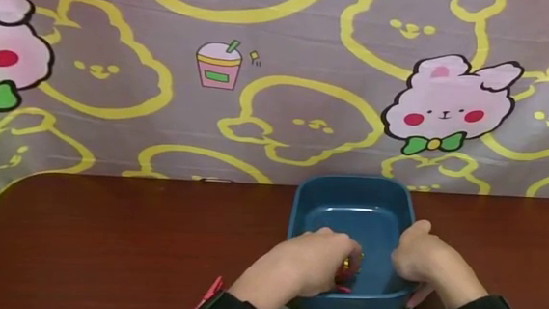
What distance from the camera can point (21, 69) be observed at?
0.707 meters

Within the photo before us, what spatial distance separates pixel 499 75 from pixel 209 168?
1.575 feet

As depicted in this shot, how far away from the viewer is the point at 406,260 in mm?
471

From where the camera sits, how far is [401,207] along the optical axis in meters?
0.663

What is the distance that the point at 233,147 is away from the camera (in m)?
0.729

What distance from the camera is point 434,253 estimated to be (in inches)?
17.74

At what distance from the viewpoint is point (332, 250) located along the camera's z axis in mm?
485

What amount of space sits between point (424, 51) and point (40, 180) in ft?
2.079

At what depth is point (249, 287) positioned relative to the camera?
0.427 m

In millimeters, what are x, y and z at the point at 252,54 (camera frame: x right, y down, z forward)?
(-26, -142, 609)

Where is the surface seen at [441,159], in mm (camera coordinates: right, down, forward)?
(263, 9, 692)

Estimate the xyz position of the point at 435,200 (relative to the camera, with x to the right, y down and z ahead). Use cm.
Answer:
(27.0, 8.8, 73.7)

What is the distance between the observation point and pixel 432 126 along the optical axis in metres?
0.643

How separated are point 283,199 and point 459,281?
0.382m

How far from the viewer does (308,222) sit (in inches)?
27.17

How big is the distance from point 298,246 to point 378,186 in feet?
0.751

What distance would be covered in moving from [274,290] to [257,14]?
35.5 cm
